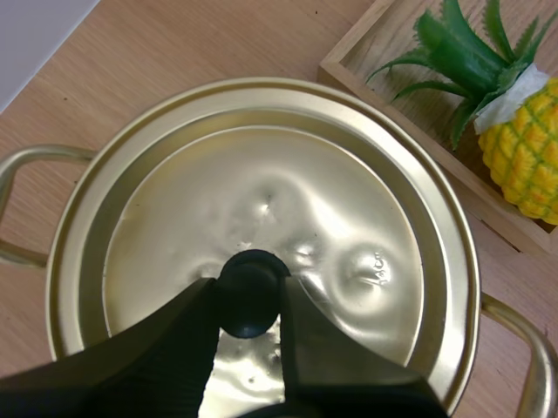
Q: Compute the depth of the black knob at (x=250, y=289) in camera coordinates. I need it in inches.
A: About 4.7in.
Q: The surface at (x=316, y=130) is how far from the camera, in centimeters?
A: About 14.0cm.
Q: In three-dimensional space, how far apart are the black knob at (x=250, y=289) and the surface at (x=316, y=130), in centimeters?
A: About 6.9cm.
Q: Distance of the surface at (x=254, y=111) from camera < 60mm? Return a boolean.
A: False
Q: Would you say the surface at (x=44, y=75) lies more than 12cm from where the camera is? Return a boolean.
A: True
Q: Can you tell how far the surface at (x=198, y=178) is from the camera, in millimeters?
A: About 143mm.
